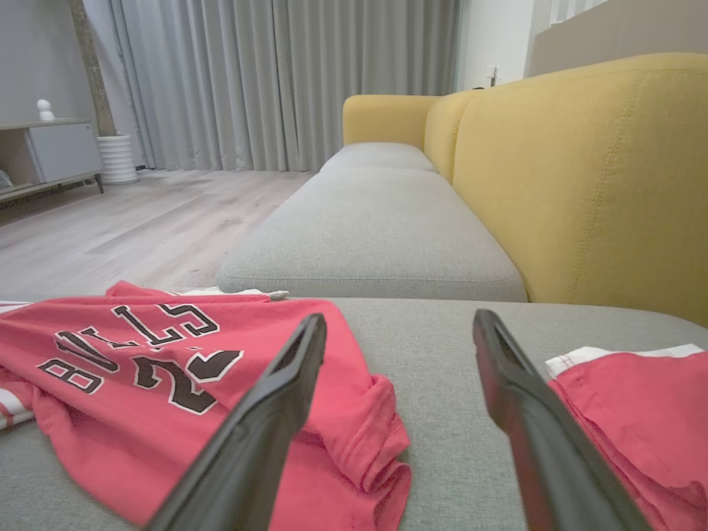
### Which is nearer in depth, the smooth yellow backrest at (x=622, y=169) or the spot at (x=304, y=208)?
smooth yellow backrest at (x=622, y=169)

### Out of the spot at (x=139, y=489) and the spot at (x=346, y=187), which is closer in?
spot at (x=139, y=489)

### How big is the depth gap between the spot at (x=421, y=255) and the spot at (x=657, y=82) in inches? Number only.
8.0

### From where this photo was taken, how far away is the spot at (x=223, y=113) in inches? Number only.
139.8

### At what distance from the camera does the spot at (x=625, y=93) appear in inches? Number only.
18.2

